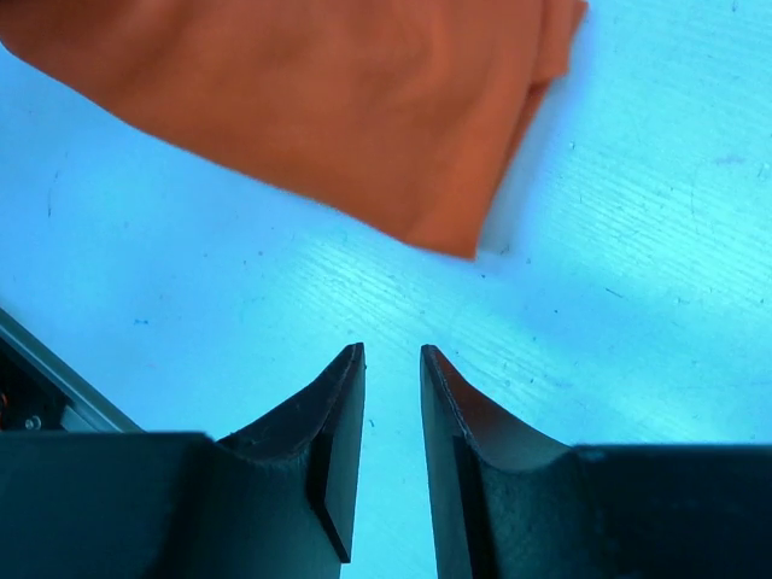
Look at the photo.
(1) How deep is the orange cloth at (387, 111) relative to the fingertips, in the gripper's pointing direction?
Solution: 13.4 centimeters forward.
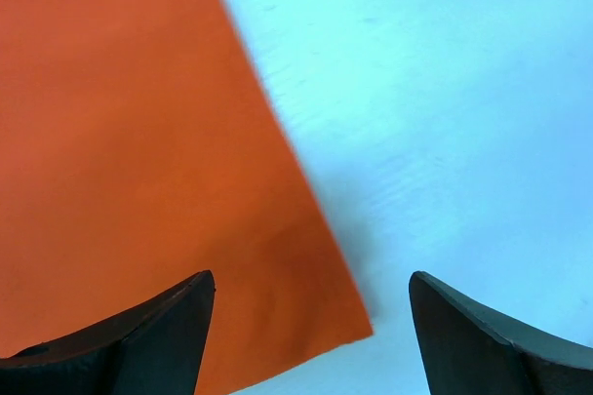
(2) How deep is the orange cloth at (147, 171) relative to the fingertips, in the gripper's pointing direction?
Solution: 5.3 centimeters forward.
